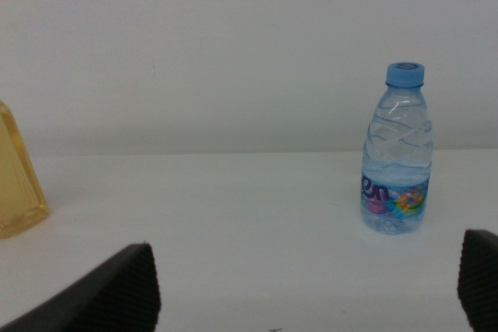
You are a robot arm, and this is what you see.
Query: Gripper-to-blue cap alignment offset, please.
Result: Right: 0.089m, then up: 0.025m.
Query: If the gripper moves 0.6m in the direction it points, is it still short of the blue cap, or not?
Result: No.
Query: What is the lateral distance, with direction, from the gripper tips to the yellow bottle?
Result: Left: 0.299m.
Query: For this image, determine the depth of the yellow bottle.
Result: Around 0.452m.
